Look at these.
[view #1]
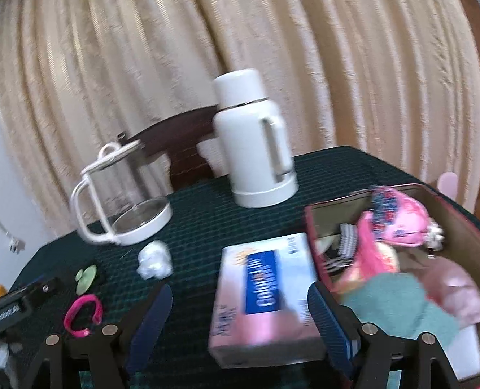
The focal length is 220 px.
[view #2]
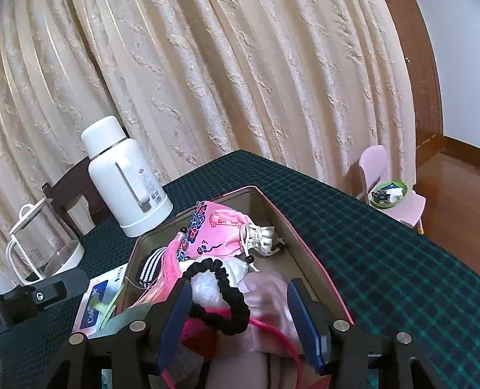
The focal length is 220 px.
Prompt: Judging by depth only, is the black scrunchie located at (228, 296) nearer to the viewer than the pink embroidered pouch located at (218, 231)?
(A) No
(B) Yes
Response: (B) Yes

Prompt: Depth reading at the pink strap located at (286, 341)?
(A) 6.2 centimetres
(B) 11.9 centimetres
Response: (B) 11.9 centimetres

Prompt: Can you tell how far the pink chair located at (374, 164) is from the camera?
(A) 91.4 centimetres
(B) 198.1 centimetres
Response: (A) 91.4 centimetres

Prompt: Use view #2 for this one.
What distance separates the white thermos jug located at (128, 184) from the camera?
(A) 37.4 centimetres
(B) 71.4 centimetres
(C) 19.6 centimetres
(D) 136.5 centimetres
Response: (A) 37.4 centimetres

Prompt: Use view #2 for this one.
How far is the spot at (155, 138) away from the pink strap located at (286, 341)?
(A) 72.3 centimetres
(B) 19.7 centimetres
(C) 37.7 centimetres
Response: (A) 72.3 centimetres

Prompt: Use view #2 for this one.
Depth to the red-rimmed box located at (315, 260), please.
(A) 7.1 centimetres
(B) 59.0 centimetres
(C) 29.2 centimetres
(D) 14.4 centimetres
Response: (D) 14.4 centimetres

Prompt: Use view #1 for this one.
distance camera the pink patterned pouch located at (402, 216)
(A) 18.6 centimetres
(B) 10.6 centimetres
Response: (A) 18.6 centimetres

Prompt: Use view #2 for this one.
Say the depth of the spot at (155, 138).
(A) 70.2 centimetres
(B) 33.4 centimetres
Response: (A) 70.2 centimetres

